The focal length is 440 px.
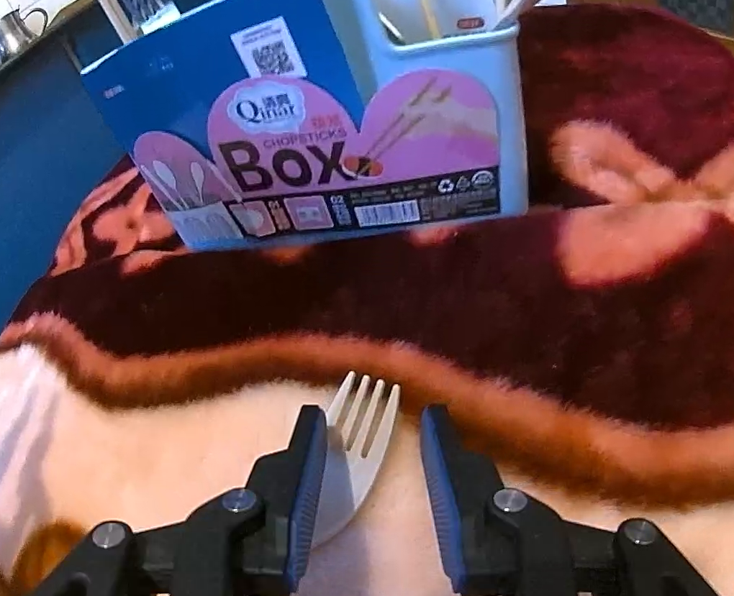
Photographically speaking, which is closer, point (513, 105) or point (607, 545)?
point (607, 545)

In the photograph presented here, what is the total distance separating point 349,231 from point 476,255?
0.193 ft

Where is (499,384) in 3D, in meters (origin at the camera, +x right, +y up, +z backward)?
(0.040, -0.026, -0.127)

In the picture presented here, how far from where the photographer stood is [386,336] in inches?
5.95

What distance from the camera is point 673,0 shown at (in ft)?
2.67

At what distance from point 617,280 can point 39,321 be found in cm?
33.6

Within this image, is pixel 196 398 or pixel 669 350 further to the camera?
pixel 196 398

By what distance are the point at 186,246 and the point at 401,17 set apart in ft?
0.56

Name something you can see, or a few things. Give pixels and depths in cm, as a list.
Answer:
- white fork (363,433): 12.6 cm
- light-blue utensil box (341,124): 15.1 cm

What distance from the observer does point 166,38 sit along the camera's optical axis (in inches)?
5.04

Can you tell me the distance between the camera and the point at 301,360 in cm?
15.5

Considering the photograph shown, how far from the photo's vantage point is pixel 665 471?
0.09 metres

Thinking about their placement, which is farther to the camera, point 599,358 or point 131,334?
point 131,334

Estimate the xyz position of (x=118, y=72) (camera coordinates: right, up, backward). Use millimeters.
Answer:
(-102, 94, -144)

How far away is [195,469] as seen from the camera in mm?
140

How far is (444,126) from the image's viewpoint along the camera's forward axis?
15.0cm

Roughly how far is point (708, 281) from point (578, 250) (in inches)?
2.02

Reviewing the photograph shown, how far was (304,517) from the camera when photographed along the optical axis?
0.267 ft
